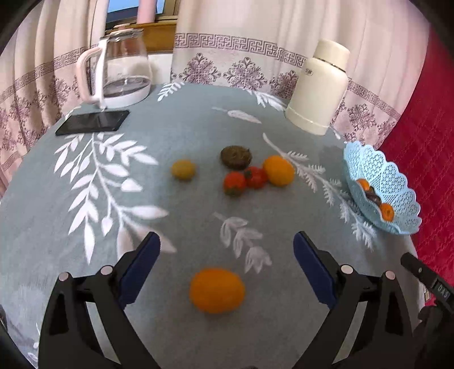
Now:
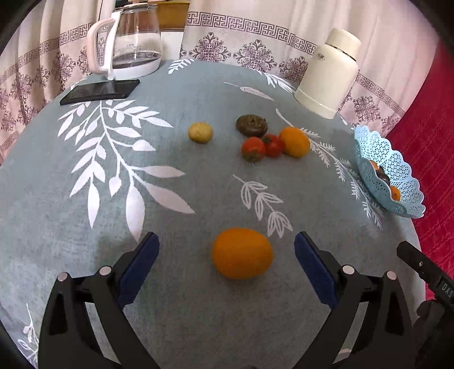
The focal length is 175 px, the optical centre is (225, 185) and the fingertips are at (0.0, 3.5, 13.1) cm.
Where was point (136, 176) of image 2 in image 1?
[125, 216]
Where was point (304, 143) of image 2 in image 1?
[288, 172]
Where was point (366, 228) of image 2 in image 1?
[355, 252]
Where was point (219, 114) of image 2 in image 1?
[204, 146]
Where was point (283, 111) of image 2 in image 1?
[271, 135]
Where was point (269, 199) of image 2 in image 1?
[249, 234]
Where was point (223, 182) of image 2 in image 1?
[204, 220]
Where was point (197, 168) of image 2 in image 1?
[181, 206]
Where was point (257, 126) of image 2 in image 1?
[240, 158]
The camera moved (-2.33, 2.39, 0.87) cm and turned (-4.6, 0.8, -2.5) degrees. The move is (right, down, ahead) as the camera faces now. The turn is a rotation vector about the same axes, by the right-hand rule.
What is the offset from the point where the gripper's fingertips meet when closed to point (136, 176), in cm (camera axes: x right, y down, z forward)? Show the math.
In image 1: (125, 216)
Lens distortion: too large to triangulate
Depth by eye ≈ 15.0 cm
Right of the camera ≈ -8.4 cm
Down from the camera ≈ -0.9 cm
Offset = (right, down, depth) - fingertips = (-8.4, -0.9, 15.0) - (0.0, 3.5, 13.1) = (-8.4, -4.4, 1.9) cm
Between the fingers? no
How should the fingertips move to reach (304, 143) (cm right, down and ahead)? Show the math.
In image 1: (288, 172)
Lens distortion: too large to triangulate
Depth by eye ≈ 20.5 cm
Right of the camera ≈ 10.3 cm
Down from the camera ≈ -5.4 cm
Offset = (right, down, depth) - fingertips = (10.3, -5.4, 20.5) - (0.0, 3.5, 13.1) = (10.3, -8.9, 7.4) cm
Between the fingers? no
